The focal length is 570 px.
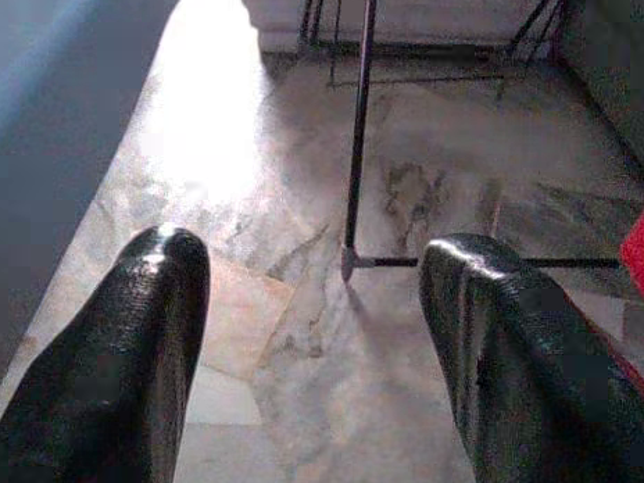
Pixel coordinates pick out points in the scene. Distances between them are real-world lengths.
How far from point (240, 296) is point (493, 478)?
894mm

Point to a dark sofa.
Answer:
(636, 42)

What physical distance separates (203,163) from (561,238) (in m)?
0.746

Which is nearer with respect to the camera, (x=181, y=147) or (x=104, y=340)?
(x=104, y=340)

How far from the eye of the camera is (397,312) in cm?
97.5

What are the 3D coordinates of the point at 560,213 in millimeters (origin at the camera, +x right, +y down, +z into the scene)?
(494, -60, 1210)

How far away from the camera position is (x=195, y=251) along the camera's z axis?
0.091 m

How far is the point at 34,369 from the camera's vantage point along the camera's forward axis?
0.063 m

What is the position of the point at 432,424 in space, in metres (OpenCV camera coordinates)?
(0.159, 0.265, 0.843)

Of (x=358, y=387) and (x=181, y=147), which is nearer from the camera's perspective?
(x=358, y=387)

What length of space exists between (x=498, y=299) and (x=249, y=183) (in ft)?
3.626

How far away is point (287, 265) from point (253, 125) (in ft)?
1.443

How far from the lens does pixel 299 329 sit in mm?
923

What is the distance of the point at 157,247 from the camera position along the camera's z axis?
0.278 feet

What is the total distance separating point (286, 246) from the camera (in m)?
1.047

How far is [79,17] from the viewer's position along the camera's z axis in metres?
0.146

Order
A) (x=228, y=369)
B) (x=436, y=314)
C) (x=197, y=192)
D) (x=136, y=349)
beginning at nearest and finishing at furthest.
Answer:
1. (x=136, y=349)
2. (x=436, y=314)
3. (x=228, y=369)
4. (x=197, y=192)

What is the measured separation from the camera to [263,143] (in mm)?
1262
